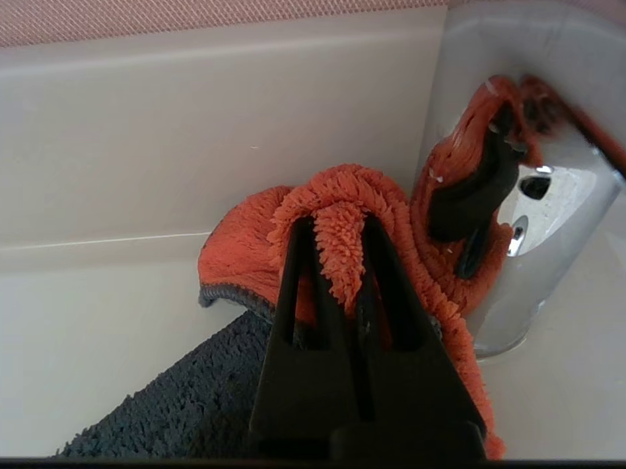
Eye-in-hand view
Input: Measure the spot at pixel [221, 134] to the spot at pixel [212, 208], straight line. In centimeters, please. Round it.
Output: about 5 centimetres
Input: Along the viewing direction, how far away is the spot at pixel [257, 125] (centimeters)? Round it.
Output: about 20 centimetres
Input: I wonder if the spot at pixel [501, 356] is further away from the camera than the spot at pixel [189, 294].
Output: no
Input: Length of the straight line joining the spot at pixel [316, 159] and the spot at pixel [501, 356] (centimeters)? Round it.
Output: about 12 centimetres
Input: The spot at pixel [221, 134] is it farther from camera than the spot at pixel [212, 208]?
Output: no
Input: distance the spot at pixel [192, 295] and the spot at pixel [257, 125]
In centimeters, please. Round it.
Output: about 9 centimetres
